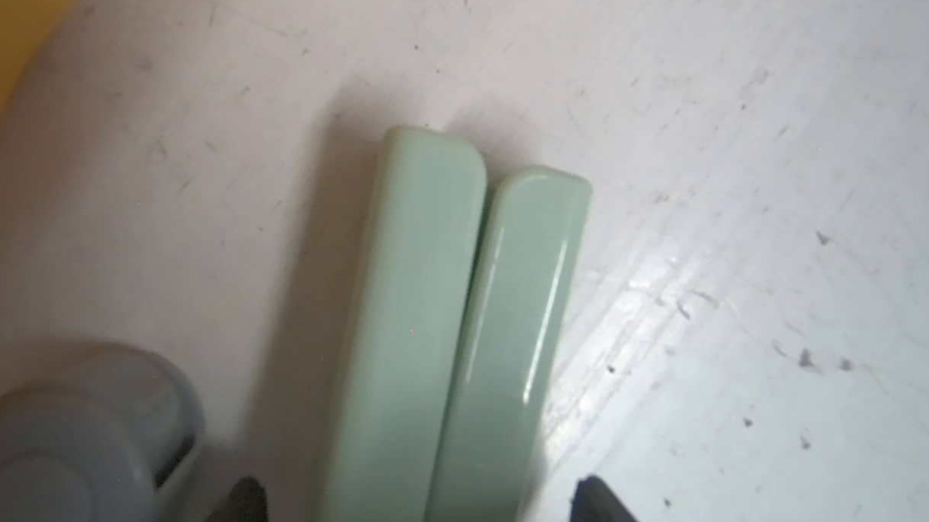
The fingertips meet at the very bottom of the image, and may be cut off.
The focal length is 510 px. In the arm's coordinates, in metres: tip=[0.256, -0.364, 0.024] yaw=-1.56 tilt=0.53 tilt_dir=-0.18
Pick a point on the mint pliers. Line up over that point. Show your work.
Mint pliers: at (441, 381)
Where the gripper would land: (418, 500)
Offset right in the image ≈ 0.002 m
Offset up in the image ≈ 0.025 m
Image right, in the arm's axes = (cos(yaw), sin(yaw)) = (cos(-1.56), sin(-1.56)) = (0.011, -1.000)
Image up, in the arm's axes = (-sin(yaw), cos(yaw)) = (1.000, 0.011)
Move = offset right * image right + offset up * image up = 0.002 * (0.011, -1.000) + 0.025 * (1.000, 0.011) = (0.025, -0.002) m
Goal = tip + move = (0.256, -0.364) + (0.025, -0.002) = (0.281, -0.366) m
Distance to move = sqrt(0.025^2 + (-0.002)^2) = 0.025 m
Lined up already (within 0.02 m)? 0.025 >= 0.02, so no
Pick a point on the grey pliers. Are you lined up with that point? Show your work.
Grey pliers: at (45, 498)
Where the gripper would land: (418, 500)
Offset right in the image ≈ -0.055 m
Offset up in the image ≈ 0.012 m
Image right, in the arm's axes = (cos(yaw), sin(yaw)) = (cos(-1.56), sin(-1.56)) = (0.011, -1.000)
Image up, in the arm's axes = (-sin(yaw), cos(yaw)) = (1.000, 0.011)
Move = offset right * image right + offset up * image up = -0.055 * (0.011, -1.000) + 0.012 * (1.000, 0.011) = (0.011, 0.055) m
Goal = tip + move = (0.256, -0.364) + (0.011, 0.055) = (0.267, -0.309) m
Distance to move = sqrt(0.011^2 + 0.055^2) = 0.056 m
Lined up (within 0.02 m)? 0.056 >= 0.02, so no
